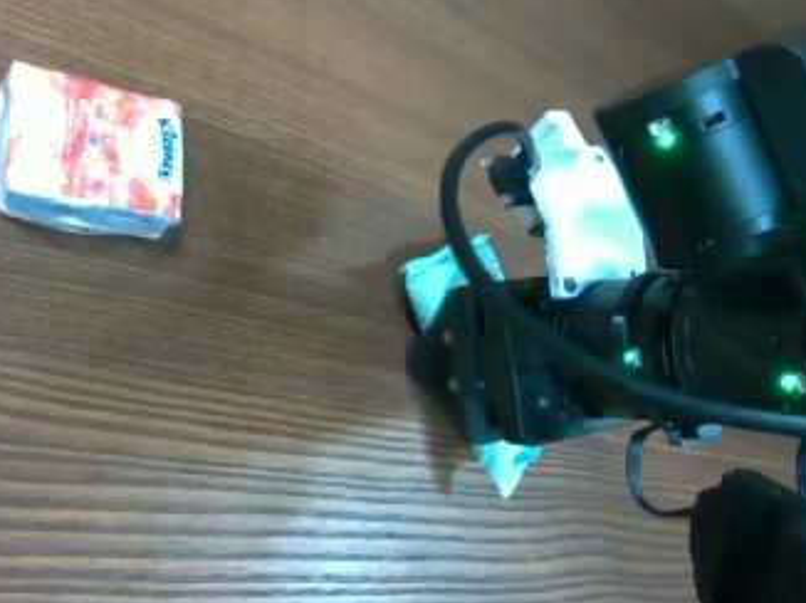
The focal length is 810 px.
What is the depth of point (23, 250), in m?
0.307
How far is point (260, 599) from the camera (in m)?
0.322
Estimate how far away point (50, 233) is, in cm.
31.5
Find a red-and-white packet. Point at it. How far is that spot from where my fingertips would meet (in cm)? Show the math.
Where the fingertips would meet: pixel (320, 513), depth ≈ 9.5 cm
Red-and-white packet: pixel (87, 139), depth ≈ 30.6 cm
Ahead = object depth - fingertip depth = 30.6 - 9.5 = 21.1 cm
Right of the fingertips ≈ -9.1 cm
Down from the fingertips ≈ -6.8 cm
Distance = sqrt(ahead^2 + right^2 + down^2) = sqrt(21.1^2 + (-9.1)^2 + (-6.8)^2) = 24.0 cm
